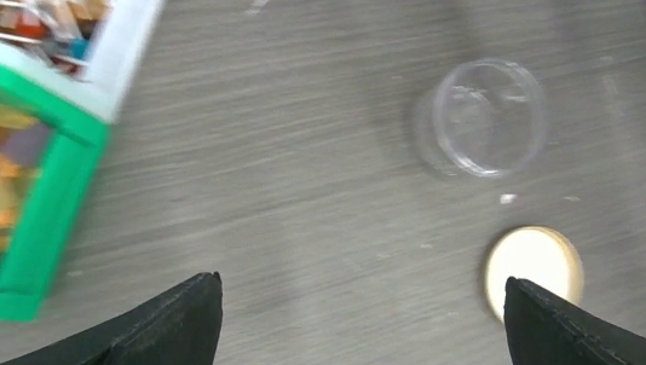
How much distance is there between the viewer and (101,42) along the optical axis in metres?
0.315

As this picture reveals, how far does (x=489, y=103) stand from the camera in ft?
1.385

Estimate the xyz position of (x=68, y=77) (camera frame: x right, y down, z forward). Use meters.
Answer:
(-0.135, -0.055, 0.296)

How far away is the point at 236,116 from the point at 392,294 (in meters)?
0.169

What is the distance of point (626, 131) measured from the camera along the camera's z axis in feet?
1.485

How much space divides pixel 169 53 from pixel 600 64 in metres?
0.363

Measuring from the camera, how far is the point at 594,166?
0.438m

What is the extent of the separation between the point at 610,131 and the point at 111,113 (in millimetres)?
400

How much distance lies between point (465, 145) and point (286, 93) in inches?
5.69

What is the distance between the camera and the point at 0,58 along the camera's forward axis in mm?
270

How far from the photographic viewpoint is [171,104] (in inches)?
14.29

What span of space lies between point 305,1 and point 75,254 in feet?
0.772

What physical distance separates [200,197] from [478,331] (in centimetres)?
22.9

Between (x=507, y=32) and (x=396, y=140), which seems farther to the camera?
(x=507, y=32)

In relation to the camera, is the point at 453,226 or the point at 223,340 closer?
the point at 223,340

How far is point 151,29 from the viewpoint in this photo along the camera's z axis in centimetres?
36.8

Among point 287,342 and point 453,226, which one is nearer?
point 287,342

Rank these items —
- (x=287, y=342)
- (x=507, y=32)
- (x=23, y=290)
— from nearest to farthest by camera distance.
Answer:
(x=23, y=290), (x=287, y=342), (x=507, y=32)

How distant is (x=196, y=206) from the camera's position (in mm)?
356

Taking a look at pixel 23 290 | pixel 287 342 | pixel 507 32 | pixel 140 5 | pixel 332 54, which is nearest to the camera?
pixel 23 290

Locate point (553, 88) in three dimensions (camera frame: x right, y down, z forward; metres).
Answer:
(0.199, -0.081, 0.440)

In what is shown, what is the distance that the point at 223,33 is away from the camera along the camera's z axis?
379mm

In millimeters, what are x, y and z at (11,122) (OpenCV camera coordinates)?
(-170, -32, 305)
